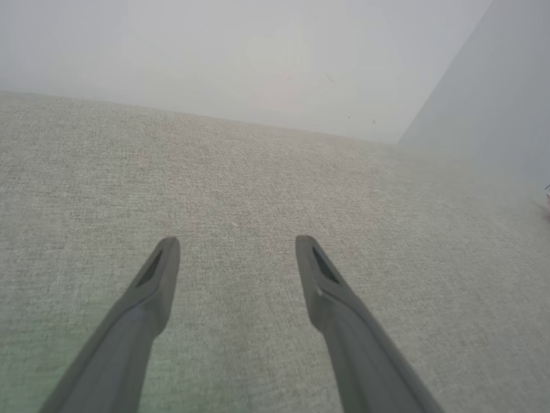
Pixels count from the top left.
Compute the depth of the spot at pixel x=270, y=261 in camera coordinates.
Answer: 0.163 m.
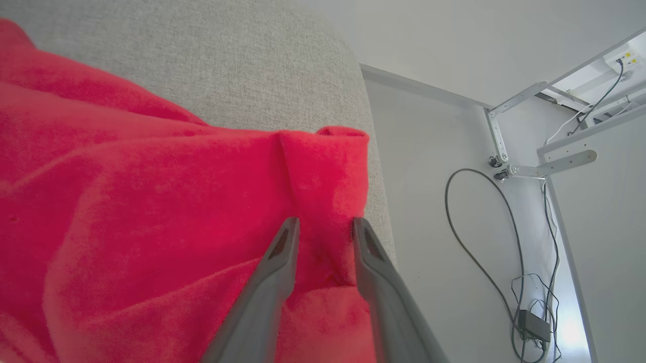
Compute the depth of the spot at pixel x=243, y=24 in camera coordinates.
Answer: 0.233 m.
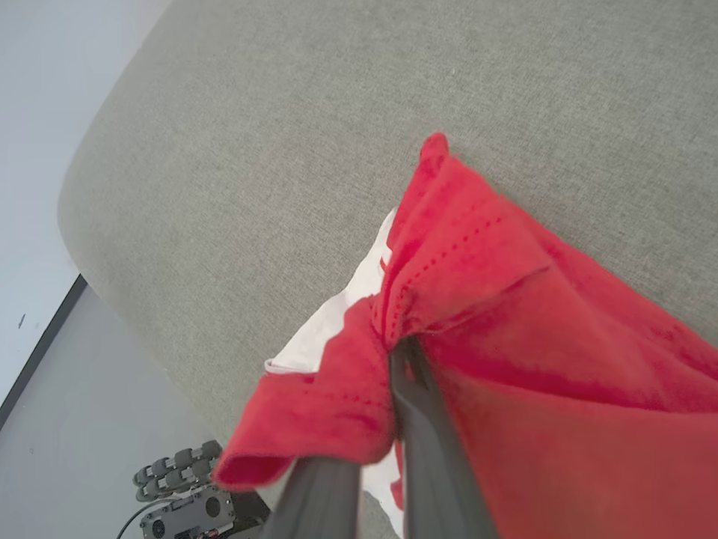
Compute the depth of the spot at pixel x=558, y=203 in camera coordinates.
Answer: 0.181 m.
